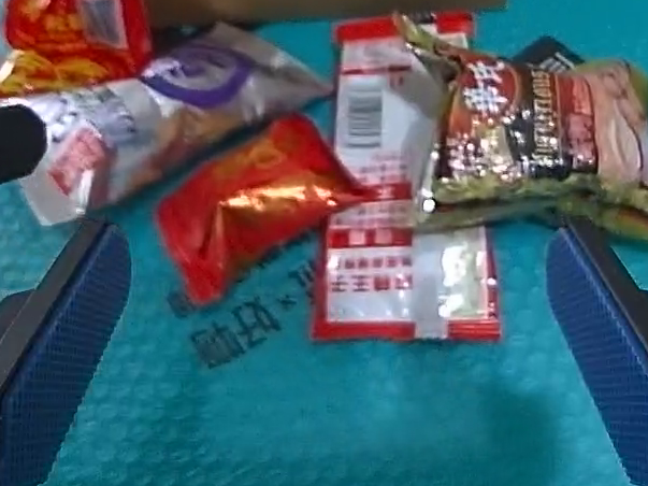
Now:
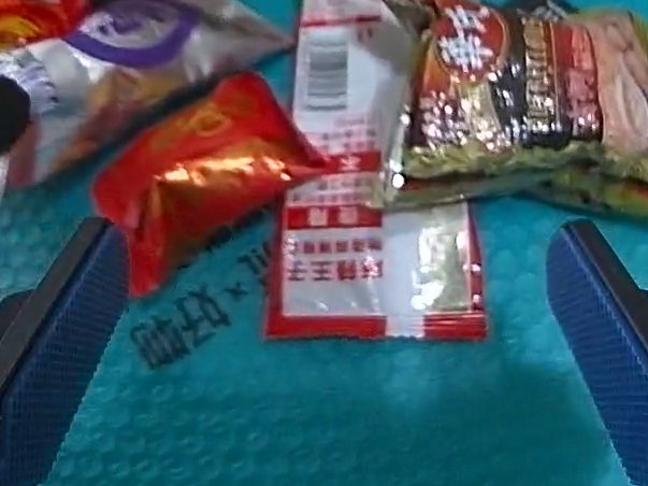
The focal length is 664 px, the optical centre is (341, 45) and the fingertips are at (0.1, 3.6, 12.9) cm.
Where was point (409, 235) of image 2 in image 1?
[435, 254]
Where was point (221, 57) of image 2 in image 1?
[272, 101]
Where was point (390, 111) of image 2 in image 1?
[421, 148]
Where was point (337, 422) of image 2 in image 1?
[364, 419]
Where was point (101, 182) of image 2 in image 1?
[165, 204]
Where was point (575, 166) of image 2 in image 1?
[576, 194]
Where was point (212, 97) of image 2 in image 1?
[267, 134]
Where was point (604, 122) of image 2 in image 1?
[599, 157]
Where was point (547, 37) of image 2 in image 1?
[552, 87]
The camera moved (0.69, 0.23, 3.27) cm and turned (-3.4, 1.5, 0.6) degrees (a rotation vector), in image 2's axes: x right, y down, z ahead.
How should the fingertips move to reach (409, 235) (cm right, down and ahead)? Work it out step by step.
Same point in image 1: (435, 254)
Lens distortion: too large to triangulate
Depth: about 17.3 cm
Right of the camera: about 1.8 cm
Down from the camera: about 5.1 cm
Offset = (right, down, depth) - fingertips = (1.8, 5.1, 17.3) - (0.1, 3.6, 12.9) = (1.7, 1.5, 4.4) cm
Between the fingers? no
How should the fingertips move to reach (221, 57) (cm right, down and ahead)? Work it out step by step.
Same point in image 1: (272, 101)
Lens distortion: small
Without the rotation = (272, 101) rotated by (3.4, -1.5, -0.6) degrees = (255, 62)
Disparity in x = 255 - 221 = 34 px
Pixels from centre = 255 - 341 = -86 px
Depth = (focal length * move right - pixels from centre * move ahead) / disparity = (664 * 0.69 - (-86) * 3.27) / 34 = (458.16 - (-281.22)) / 34 = 739.38 / 34 = 21.7 cm
Right of the camera = (x - centre x) * depth / focal length = (221 - 341) * 21.7 / 664 = -3.9 cm
Down from the camera = (y - centre y) * depth / focal length = (57 - 45) * 21.7 / 664 = 0.4 cm
Offset = (right, down, depth) - fingertips = (-3.9, 0.4, 21.7) - (0.1, 3.6, 12.9) = (-4.0, -3.2, 8.8) cm
Between the fingers? no
